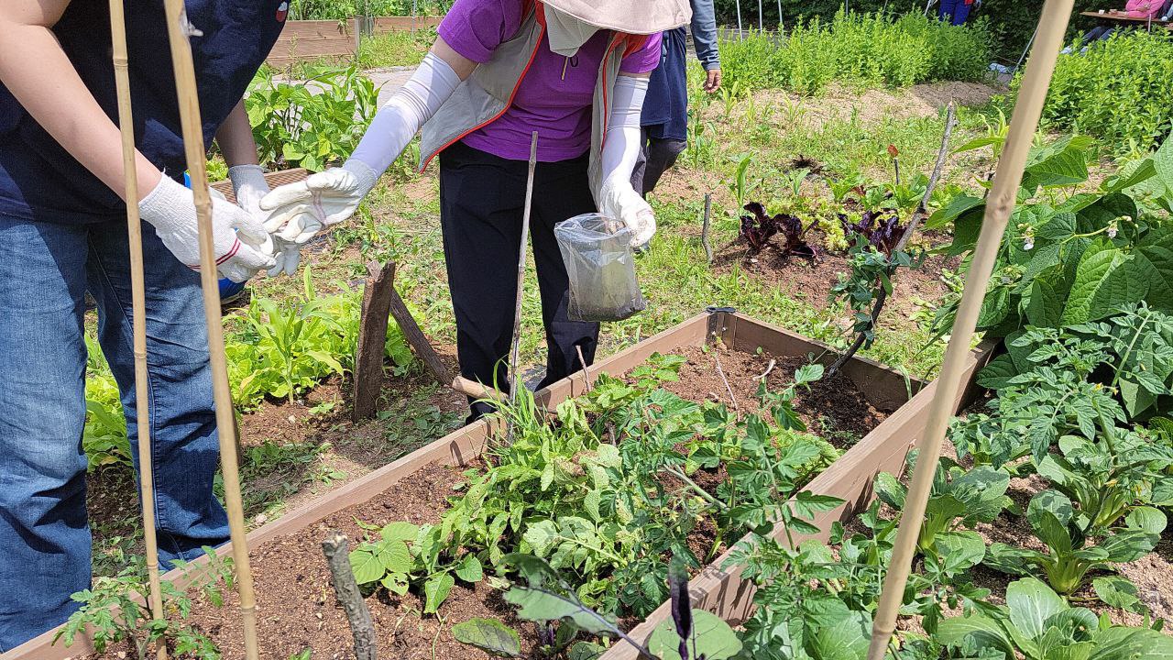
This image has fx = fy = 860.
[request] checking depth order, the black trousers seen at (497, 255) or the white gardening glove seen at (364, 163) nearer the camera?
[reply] the white gardening glove
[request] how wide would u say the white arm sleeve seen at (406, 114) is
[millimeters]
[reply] 101 millimeters
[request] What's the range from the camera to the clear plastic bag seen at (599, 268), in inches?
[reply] 81.5 inches
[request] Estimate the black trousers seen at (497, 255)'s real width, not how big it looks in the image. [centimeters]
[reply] 32.5 centimeters
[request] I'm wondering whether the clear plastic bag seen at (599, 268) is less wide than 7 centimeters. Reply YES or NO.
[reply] NO
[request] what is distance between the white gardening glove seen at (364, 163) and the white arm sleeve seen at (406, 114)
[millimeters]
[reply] 168 millimeters
